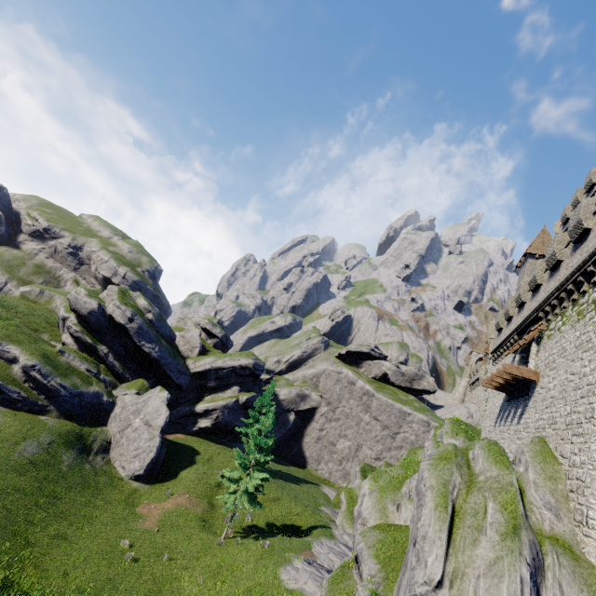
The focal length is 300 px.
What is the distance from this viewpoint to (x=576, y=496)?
35.5 ft

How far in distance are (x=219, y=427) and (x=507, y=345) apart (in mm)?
36743

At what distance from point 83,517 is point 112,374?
17546mm

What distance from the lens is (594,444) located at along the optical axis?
421 inches

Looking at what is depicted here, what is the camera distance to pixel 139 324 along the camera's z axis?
38.3m

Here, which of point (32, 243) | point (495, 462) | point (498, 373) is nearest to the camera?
point (495, 462)

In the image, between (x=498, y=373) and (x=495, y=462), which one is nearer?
(x=495, y=462)

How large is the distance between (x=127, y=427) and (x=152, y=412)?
10.1ft

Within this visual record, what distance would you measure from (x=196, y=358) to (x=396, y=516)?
33.3 m

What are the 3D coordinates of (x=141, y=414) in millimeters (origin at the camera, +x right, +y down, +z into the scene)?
(-17673, 13163, 33562)

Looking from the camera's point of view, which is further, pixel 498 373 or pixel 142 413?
pixel 142 413

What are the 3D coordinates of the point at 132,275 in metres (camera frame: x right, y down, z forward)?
(-32.78, -4.52, 59.09)

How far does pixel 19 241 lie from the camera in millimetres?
55906

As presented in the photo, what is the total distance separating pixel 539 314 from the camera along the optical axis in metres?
19.1

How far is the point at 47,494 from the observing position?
23.0 m

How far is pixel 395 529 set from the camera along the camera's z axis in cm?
1927

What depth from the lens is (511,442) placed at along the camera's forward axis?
18.8 metres

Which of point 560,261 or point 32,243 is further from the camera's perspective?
point 32,243

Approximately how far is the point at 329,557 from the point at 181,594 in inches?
421

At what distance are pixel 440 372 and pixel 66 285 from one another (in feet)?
285

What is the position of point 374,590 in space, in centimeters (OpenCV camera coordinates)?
(378, 1440, 1466)

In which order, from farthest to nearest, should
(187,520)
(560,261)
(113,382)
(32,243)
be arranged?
(32,243)
(113,382)
(187,520)
(560,261)

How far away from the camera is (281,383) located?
55.2 meters
